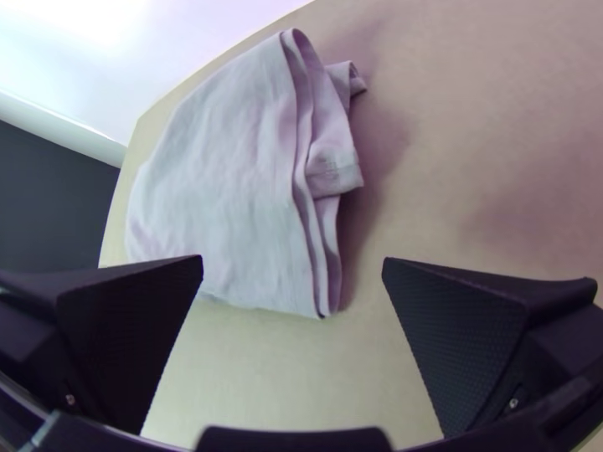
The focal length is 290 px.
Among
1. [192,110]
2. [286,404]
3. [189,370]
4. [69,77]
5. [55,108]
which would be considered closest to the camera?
[286,404]

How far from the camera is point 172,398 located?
26.2cm

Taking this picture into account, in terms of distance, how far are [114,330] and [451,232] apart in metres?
0.141

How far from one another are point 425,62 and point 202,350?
0.295 m

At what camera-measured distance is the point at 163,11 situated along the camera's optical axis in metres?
0.300

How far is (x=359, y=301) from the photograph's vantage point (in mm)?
155

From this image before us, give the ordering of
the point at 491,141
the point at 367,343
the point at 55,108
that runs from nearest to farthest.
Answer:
1. the point at 491,141
2. the point at 367,343
3. the point at 55,108

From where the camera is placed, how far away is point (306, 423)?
15.5 cm

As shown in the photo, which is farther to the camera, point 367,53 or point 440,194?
point 367,53

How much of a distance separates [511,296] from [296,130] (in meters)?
0.146

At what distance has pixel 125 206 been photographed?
522 mm

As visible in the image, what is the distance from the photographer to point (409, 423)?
11.7cm

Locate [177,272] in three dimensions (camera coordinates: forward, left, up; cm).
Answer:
(8.6, 4.0, -1.6)

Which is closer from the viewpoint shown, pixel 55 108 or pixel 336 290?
pixel 336 290

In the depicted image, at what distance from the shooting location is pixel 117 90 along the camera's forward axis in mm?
544

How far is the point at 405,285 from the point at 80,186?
1.770 m

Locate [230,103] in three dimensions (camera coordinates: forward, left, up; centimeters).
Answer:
(18.2, 4.9, 8.4)

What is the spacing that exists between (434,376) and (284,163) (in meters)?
0.133

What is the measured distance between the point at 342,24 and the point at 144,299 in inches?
10.15

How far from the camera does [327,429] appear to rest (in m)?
0.145

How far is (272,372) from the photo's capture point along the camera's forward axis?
0.599 ft

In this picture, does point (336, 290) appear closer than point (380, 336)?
No

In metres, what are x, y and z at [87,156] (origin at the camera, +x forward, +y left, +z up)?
(1.286, 1.234, 0.364)
